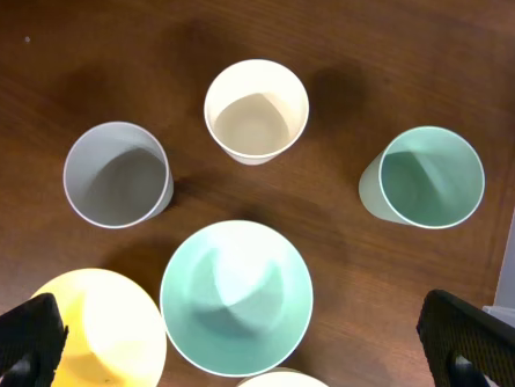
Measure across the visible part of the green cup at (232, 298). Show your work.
Real size ≈ 12.0 cm
Edge pixels: (161, 298), (311, 298)
Size in pixels = 311 − 161 = 150 px
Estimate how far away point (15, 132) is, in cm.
36.5
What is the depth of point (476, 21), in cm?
38.5
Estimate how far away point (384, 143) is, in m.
0.36
